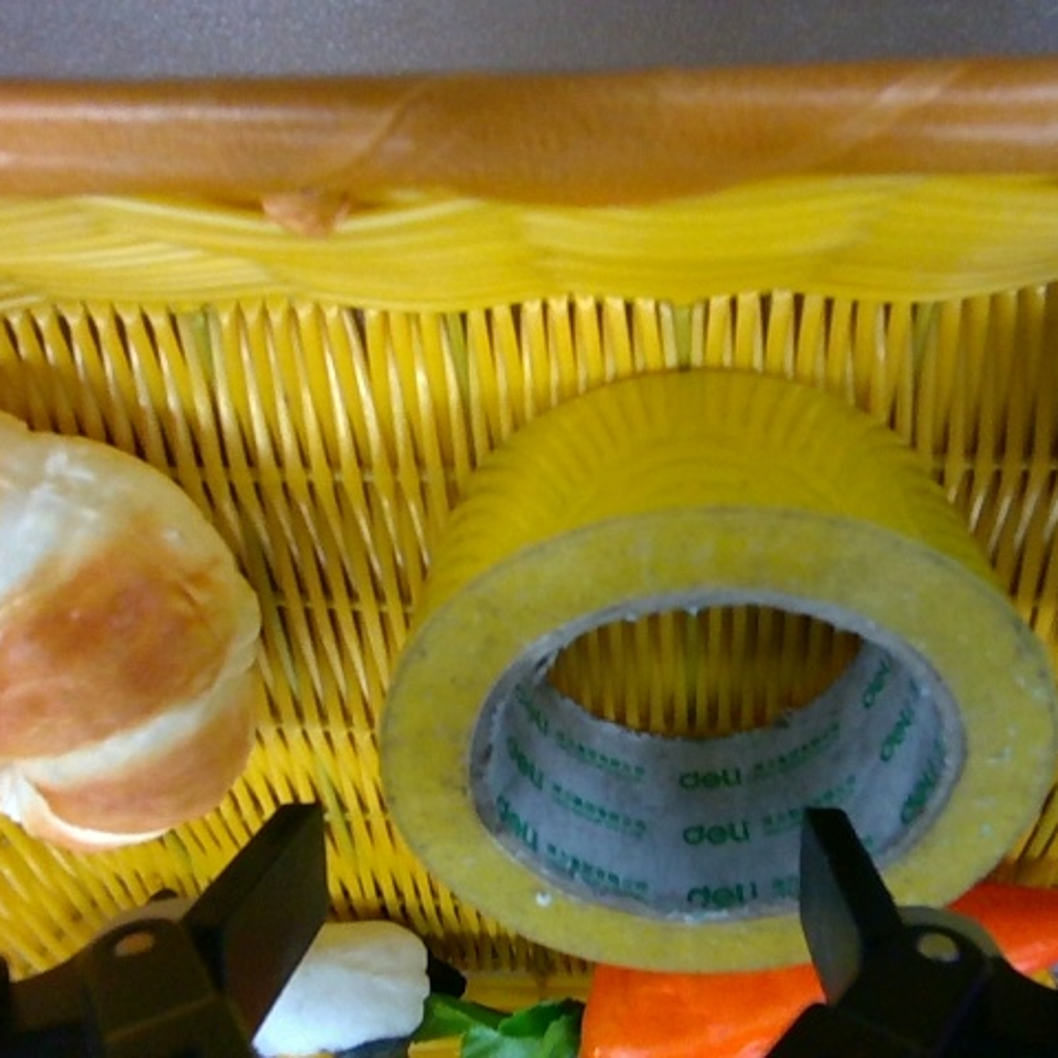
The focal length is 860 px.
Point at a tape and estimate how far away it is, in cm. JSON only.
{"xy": [699, 490], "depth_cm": 12.0}
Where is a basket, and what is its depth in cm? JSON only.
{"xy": [311, 347], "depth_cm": 15.4}
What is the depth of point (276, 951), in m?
0.131
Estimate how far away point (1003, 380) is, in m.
0.158
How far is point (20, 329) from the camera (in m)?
0.152
